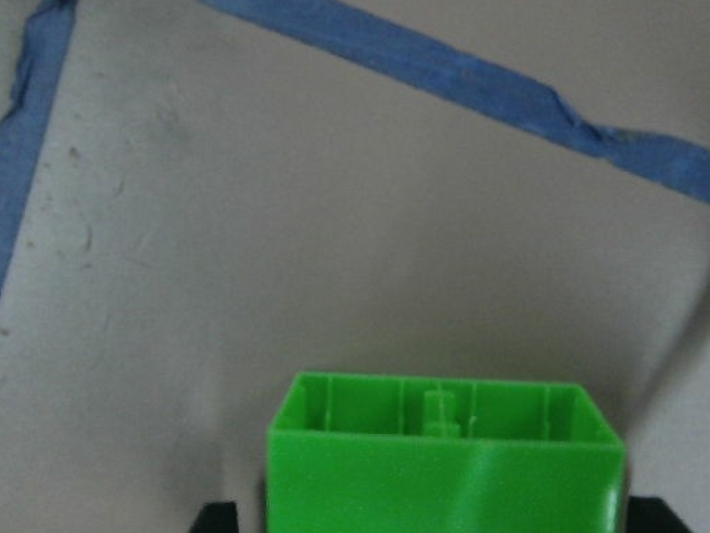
Query: How far does the camera sit from the surface at (18,411)?
Options: 15.3 cm | 3.6 cm | 7.4 cm
Result: 15.3 cm
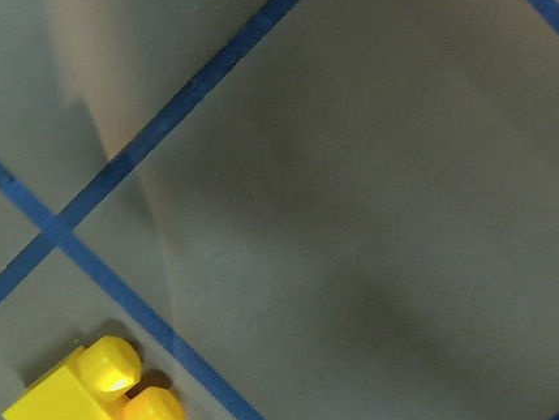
Query: How far does the camera sit from the surface at (408,146)?
Options: 27.8 cm | 7.6 cm | 4.0 cm | 14.5 cm
Result: 27.8 cm
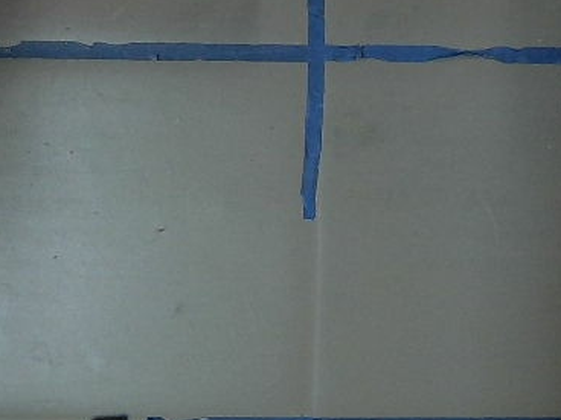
Query: How far does the camera sit from the surface at (304,117)?
Options: 42.7 cm | 63.0 cm
Result: 42.7 cm
